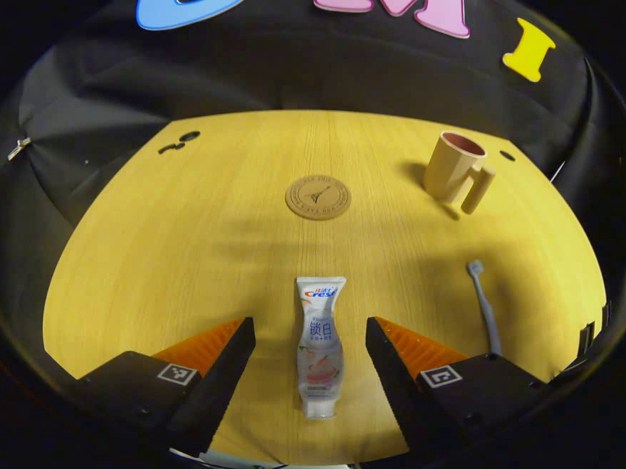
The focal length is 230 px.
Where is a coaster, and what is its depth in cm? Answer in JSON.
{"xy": [318, 197], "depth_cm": 31.6}
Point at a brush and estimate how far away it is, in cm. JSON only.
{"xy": [483, 302], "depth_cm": 19.8}
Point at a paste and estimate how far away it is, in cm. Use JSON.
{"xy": [320, 348], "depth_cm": 15.7}
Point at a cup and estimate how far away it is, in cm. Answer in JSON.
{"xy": [453, 170], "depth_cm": 26.9}
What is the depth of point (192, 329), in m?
0.181
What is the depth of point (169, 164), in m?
0.376
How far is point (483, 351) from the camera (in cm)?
15.7
